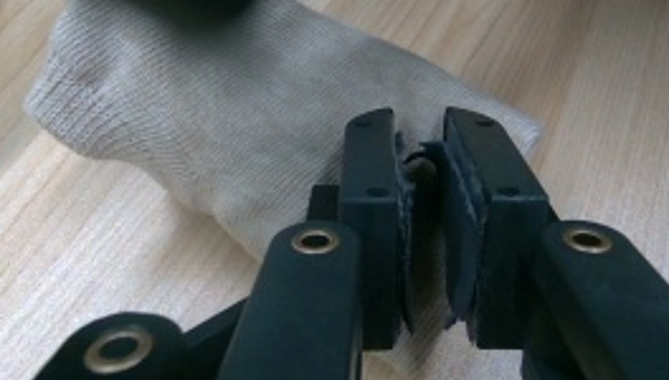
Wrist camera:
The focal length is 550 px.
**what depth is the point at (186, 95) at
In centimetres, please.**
Estimated at 10.5 centimetres.

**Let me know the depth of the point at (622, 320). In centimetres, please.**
Looks like 5.3 centimetres.

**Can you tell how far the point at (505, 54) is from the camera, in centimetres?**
Looks like 15.5 centimetres.

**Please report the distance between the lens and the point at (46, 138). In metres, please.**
The depth is 0.145 metres.

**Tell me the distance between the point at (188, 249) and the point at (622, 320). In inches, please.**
Somewhere around 3.8 inches.

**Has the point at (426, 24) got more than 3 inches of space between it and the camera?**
yes

